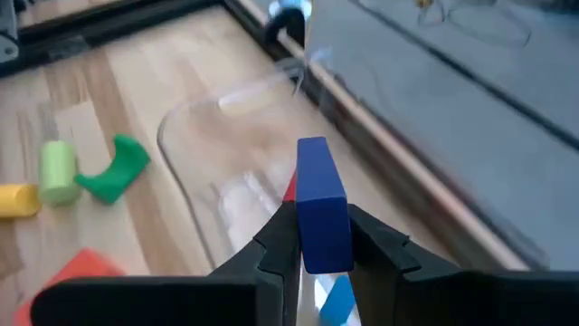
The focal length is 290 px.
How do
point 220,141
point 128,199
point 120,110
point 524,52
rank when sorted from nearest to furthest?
point 128,199
point 220,141
point 120,110
point 524,52

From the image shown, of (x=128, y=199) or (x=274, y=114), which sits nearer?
(x=128, y=199)

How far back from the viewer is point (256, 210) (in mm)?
280

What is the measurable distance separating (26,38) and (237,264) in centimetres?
53.1

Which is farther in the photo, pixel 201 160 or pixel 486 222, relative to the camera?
pixel 201 160

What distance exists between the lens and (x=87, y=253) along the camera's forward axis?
0.230 m

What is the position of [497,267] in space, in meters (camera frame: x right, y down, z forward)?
(0.160, 0.082, 0.231)

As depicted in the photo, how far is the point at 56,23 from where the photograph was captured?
42.8 cm

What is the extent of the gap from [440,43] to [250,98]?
1694 mm

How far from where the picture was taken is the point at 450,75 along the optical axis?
1494 millimetres

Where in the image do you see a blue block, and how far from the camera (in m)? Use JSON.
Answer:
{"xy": [320, 203], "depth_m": 0.086}

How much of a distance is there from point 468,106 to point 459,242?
4.432 feet

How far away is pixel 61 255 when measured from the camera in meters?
0.260

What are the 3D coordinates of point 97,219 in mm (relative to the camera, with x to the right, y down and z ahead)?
(-189, 53, 278)

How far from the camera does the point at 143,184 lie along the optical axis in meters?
0.299

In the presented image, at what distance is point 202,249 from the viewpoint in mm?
261

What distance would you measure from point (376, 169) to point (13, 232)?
352mm

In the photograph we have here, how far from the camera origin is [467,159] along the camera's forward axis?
46.96 inches
